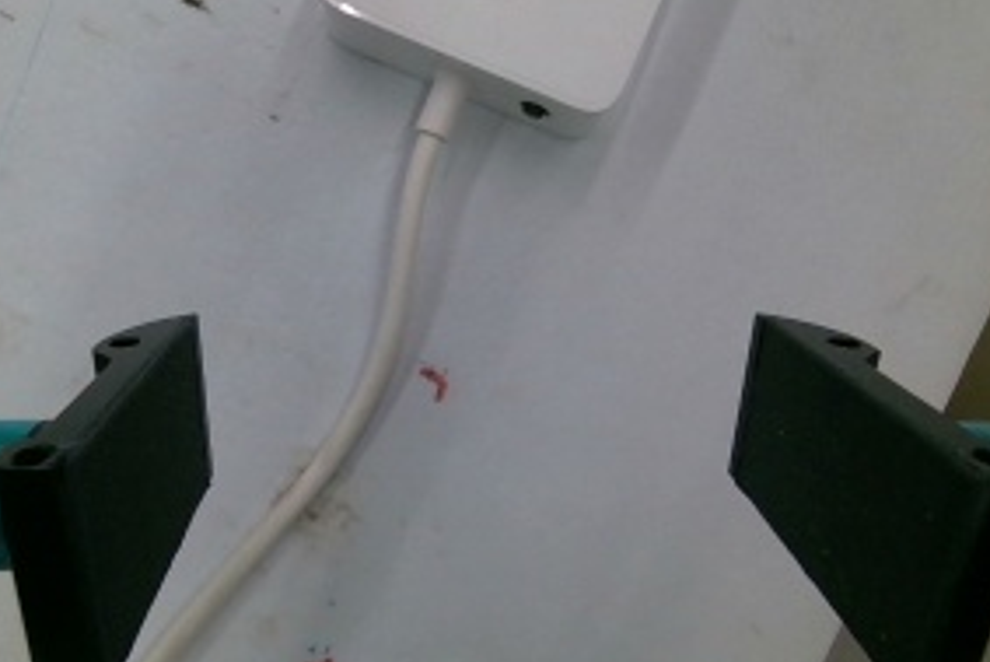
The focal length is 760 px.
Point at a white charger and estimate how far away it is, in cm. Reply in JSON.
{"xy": [515, 8], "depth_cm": 19.7}
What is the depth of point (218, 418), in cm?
23.4
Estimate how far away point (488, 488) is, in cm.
23.3
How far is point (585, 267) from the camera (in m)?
0.229
